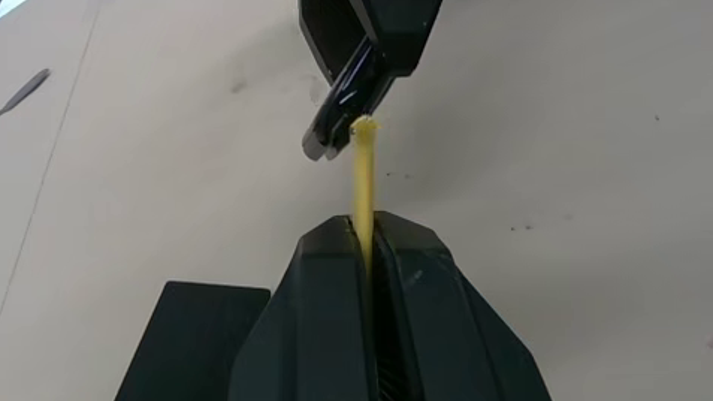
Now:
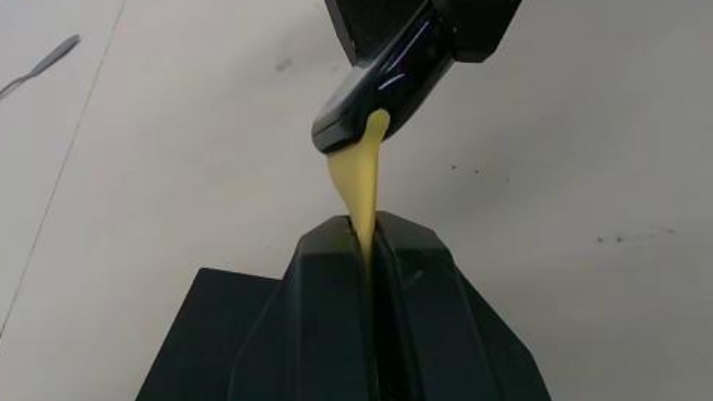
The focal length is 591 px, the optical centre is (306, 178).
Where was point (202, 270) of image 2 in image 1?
[169, 283]
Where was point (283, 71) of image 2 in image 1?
[238, 93]
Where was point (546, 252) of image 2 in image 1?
[465, 242]
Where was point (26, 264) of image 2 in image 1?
[7, 290]
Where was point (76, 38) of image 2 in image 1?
[47, 71]
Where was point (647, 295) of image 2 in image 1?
[548, 273]
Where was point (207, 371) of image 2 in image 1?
[174, 373]
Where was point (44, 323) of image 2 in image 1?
[26, 344]
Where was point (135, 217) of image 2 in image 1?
[107, 238]
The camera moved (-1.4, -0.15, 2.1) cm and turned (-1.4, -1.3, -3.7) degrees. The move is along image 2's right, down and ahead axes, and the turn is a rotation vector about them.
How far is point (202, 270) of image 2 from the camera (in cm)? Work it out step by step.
In image 1: (169, 283)
Lens distortion: small
With the camera's turn undone = (169, 283) rotated by (1.4, 1.3, 3.7) degrees = (178, 259)
Parallax in x = 178 - 202 = -24 px
Pixels from centre = 178 - 306 = -128 px
Depth = (focal length * move right - pixels from centre * move ahead) / parallax = (591 * (-1.4) - (-128) * 2.1) / (-24) = (-827.4 - (-268.8)) / (-24) = -558.6 / (-24) = 23.3 cm
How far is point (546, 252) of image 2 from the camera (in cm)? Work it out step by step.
In image 1: (465, 242)
Lens distortion: small
With the camera's turn undone = (465, 242) rotated by (1.4, 1.3, 3.7) degrees = (475, 238)
Parallax in x = 475 - 546 = -71 px
Pixels from centre = 475 - 306 = 169 px
Depth = (focal length * move right - pixels from centre * move ahead) / parallax = (591 * (-1.4) - 169 * 2.1) / (-71) = (-827.4 - 354.9) / (-71) = -1182.3 / (-71) = 16.7 cm
